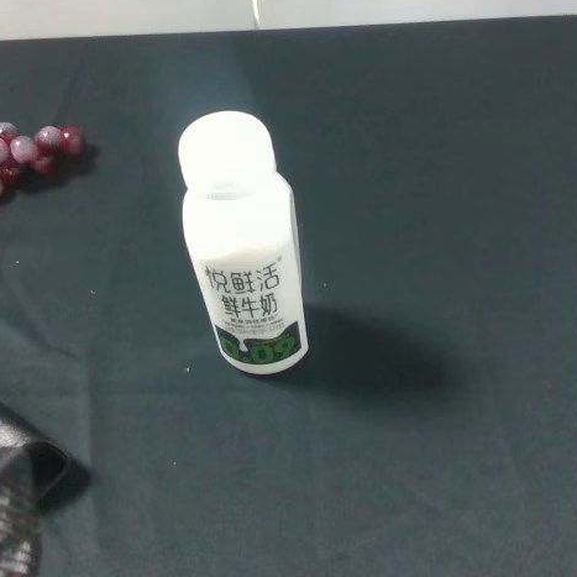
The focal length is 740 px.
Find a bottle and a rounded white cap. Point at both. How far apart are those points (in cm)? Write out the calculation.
Bottle: at (239, 206), depth ≈ 33.3 cm
Rounded white cap: at (225, 150), depth ≈ 32.8 cm
Difference in the image plane ≈ 2.5 cm
Depth difference = 33.3 − 32.8 = 0.5 cm
Straight-line distance = √(difference in the image plane² + depth difference²) = √(2.5² + 0.5²) = 2.5 cm
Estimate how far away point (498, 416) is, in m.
0.395
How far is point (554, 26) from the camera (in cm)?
62.5
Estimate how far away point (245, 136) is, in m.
0.331
